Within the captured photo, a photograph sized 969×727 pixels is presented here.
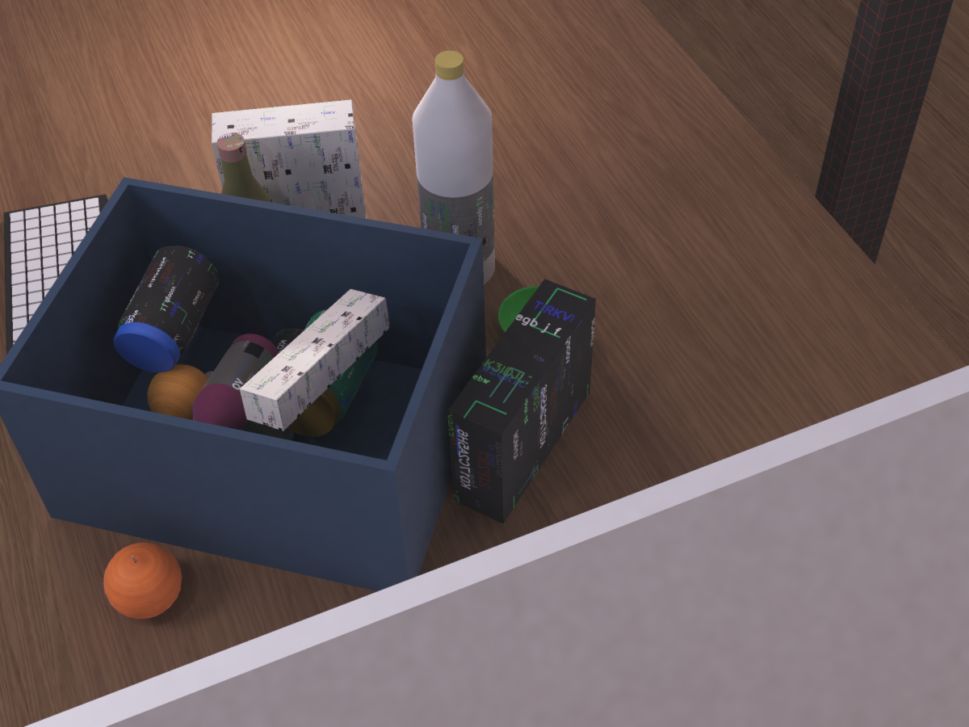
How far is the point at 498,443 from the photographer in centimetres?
125.6

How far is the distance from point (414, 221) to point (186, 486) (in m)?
0.543

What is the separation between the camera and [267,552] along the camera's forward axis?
1311 millimetres

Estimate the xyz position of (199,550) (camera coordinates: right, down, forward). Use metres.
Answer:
(-0.296, 0.194, 1.348)

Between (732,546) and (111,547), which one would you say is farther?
(111,547)

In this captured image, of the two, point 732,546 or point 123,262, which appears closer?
point 732,546

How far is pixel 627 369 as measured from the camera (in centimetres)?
149.5

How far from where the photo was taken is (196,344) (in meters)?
1.530

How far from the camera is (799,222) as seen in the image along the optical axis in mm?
1646

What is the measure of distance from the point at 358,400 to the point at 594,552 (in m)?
0.641

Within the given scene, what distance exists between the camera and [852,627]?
3.854ft

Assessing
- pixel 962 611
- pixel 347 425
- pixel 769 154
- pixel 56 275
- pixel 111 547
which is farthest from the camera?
pixel 769 154

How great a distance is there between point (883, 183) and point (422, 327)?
1390mm

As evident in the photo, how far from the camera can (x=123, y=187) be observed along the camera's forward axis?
1.386 m

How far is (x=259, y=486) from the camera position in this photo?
1218 millimetres

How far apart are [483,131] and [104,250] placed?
0.423 meters

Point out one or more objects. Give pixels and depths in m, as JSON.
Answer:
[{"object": "jar", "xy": [165, 308], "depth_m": 1.326}, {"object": "box", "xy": [521, 400], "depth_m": 1.268}]

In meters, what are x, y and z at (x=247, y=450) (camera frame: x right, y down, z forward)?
(-0.215, 0.079, 1.176)
